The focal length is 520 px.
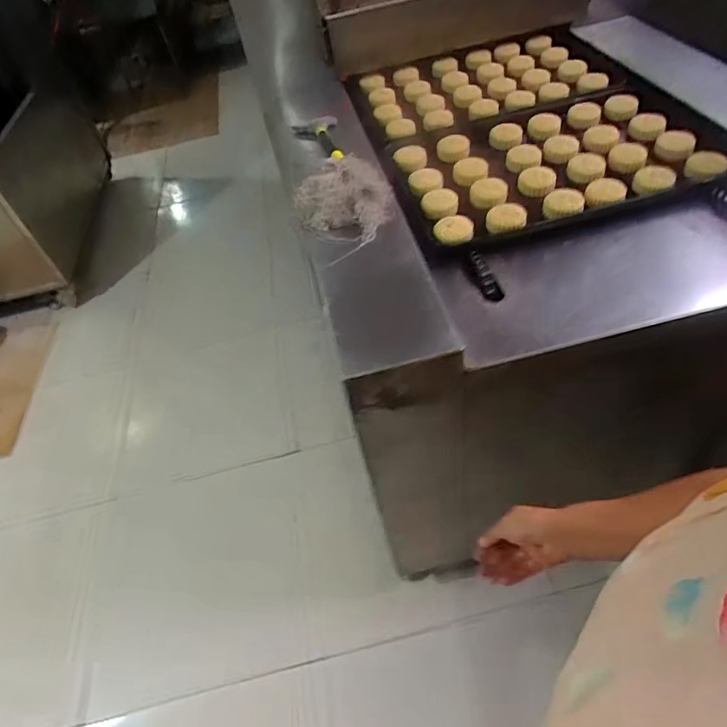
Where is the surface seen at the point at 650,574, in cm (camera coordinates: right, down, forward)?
(17.9, 13.1, 33.1)

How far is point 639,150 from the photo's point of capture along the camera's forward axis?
1.037 m

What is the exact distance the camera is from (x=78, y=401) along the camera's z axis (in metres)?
2.088

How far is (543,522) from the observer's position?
615mm

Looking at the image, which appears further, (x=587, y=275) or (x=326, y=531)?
(x=326, y=531)

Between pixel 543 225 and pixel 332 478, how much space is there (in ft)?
3.399

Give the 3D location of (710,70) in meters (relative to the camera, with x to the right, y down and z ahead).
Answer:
(0.748, -0.630, 1.085)

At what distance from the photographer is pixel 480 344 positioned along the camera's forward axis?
2.586 feet

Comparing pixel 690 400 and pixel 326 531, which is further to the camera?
pixel 326 531

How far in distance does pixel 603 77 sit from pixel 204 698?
5.878 feet

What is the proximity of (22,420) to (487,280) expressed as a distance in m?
1.855

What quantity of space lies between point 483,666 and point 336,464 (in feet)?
2.178

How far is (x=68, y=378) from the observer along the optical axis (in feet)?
6.768

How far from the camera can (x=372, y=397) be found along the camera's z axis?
764 mm

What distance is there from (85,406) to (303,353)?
0.929 meters

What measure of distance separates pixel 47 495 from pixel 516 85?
2027 millimetres

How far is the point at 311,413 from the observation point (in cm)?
188.6

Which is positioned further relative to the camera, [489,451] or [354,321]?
[489,451]

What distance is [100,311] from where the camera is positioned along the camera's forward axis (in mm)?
2161

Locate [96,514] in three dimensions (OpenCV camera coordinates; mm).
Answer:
(-871, 491, 1753)

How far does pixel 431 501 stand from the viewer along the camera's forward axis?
102.8 centimetres

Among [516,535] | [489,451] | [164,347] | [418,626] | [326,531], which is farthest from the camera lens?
[164,347]

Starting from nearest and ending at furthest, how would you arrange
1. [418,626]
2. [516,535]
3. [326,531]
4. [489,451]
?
[516,535] < [489,451] < [418,626] < [326,531]
